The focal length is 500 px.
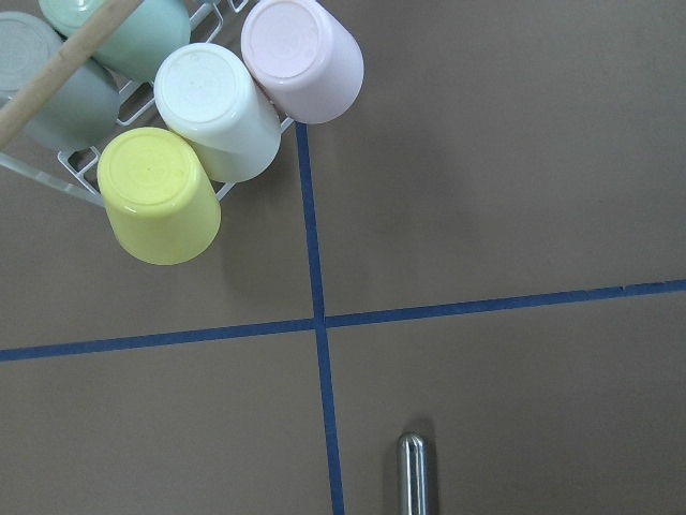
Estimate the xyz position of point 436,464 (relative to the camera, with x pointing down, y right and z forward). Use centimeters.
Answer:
(17.2, 7.9, 42.0)

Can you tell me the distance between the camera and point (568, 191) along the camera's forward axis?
441mm

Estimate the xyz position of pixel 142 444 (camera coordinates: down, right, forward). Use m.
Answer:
(0.157, -0.171, 0.424)

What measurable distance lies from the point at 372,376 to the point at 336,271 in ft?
0.311

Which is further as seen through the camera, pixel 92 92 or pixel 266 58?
pixel 92 92

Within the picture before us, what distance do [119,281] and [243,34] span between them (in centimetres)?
24.6

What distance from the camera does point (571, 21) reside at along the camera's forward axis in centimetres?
45.6

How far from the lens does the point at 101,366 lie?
16.94 inches

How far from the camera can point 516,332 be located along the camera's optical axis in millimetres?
430

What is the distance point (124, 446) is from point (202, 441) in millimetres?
66

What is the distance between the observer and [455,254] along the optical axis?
437mm

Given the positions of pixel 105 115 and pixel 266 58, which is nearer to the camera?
pixel 266 58

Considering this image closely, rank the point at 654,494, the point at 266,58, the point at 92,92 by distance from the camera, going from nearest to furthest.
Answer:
the point at 266,58 < the point at 92,92 < the point at 654,494

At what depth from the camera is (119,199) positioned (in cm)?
28.3

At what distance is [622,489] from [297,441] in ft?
0.906

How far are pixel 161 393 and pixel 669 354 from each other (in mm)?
438

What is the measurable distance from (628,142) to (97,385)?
514mm

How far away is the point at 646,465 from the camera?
419 mm

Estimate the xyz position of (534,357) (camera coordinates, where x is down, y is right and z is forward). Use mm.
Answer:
(83, 164, 428)

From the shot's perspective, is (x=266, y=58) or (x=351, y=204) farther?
(x=351, y=204)

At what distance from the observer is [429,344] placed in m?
0.430

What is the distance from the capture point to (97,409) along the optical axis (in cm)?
42.7

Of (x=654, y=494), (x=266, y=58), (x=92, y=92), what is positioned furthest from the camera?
(x=654, y=494)
